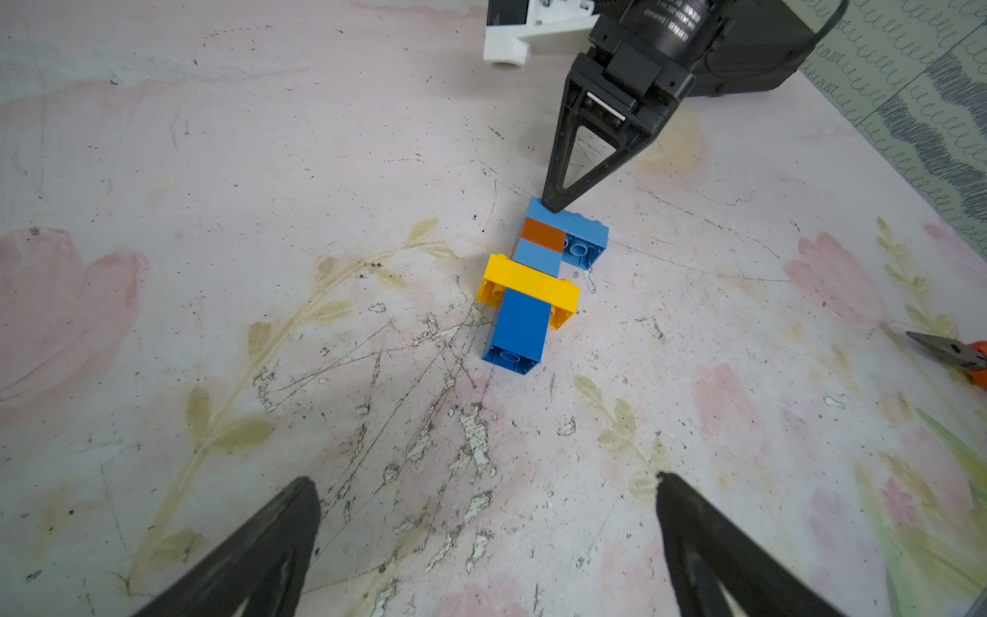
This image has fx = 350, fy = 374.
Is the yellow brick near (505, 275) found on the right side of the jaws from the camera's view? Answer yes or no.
Yes
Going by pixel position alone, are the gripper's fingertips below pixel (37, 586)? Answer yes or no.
No
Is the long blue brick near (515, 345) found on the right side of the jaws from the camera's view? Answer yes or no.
Yes
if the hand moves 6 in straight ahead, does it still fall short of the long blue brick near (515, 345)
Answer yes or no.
No
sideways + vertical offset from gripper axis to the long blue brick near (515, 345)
Right 0.017 m and down 0.029 m
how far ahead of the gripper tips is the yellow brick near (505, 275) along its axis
0.146 m
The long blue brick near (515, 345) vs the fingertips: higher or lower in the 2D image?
Higher
